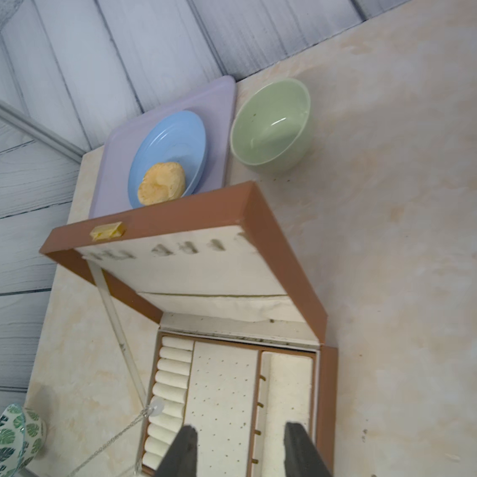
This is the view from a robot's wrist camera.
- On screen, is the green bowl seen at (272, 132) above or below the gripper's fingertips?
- Above.
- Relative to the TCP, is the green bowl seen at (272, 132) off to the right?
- Yep.
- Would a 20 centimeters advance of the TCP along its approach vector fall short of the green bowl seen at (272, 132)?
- Yep.
